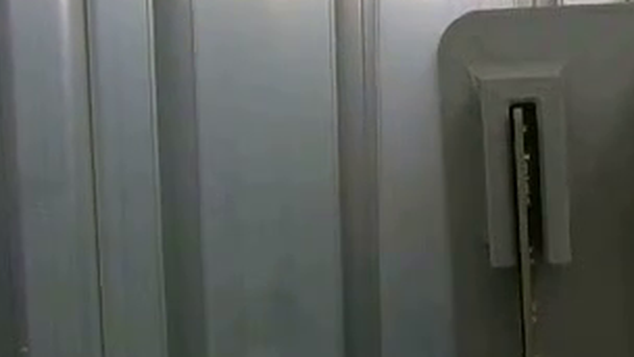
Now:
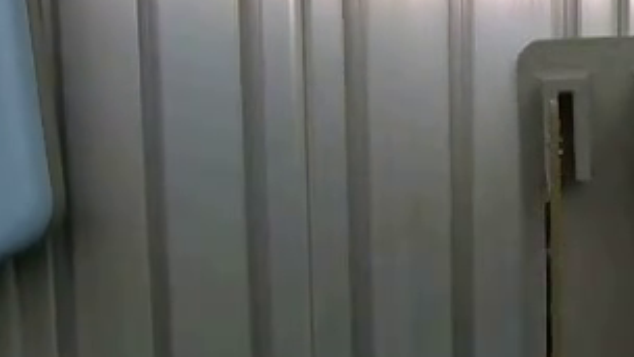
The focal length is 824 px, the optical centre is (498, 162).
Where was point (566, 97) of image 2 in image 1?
[537, 109]
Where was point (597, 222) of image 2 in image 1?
[588, 319]
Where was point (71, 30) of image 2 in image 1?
out of view
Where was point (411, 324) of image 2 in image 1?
out of view
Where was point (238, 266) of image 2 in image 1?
out of view
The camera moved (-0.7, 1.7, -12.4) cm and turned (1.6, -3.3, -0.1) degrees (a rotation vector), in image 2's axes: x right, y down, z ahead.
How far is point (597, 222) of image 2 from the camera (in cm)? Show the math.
In image 1: (588, 319)
Lens distortion: small
Corrected for the turn = (588, 319) rotated by (-1.6, 3.3, 0.1) degrees = (637, 345)
Parallax in y = 345 - 222 = 123 px
Pixels from centre = 345 - 162 = 183 px
Depth = (focal length · move down - pixels from centre · move ahead) / parallax = (824 · 1.7 - 183 · (-12.4)) / 123 = (1400.8 - (-2269.2)) / 123 = 3670 / 123 = 29.8 cm
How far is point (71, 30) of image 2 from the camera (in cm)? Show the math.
In image 1: out of view, so can't triangulate
Estimated depth ≈ 31.1 cm
